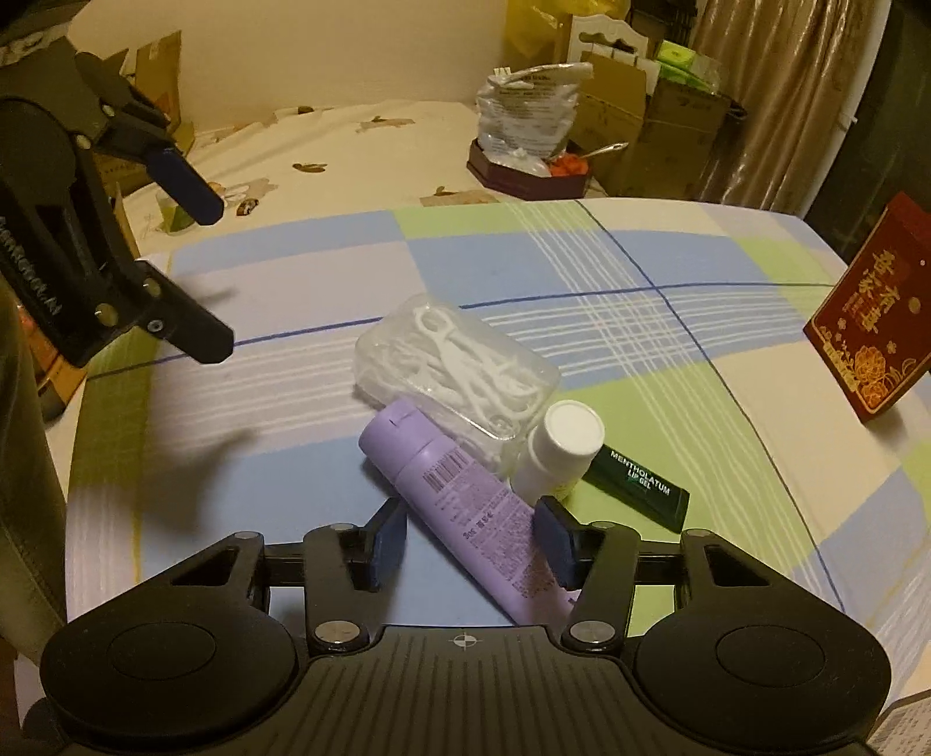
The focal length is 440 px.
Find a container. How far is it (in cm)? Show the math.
Location: (470, 510)
Edges: (443, 543), (507, 486)
Apparent size = sqrt((507 - 443)^2 + (543 - 486)^2) = 86 px
True size: about 3.3 cm
Distance from the camera = focal length * true size / apparent size = 440 * 3.3 / 86 = 16.9 cm
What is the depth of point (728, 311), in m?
0.298
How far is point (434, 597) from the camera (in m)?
0.156
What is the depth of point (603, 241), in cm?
32.6
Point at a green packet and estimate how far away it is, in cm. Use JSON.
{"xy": [618, 476], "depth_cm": 18.9}
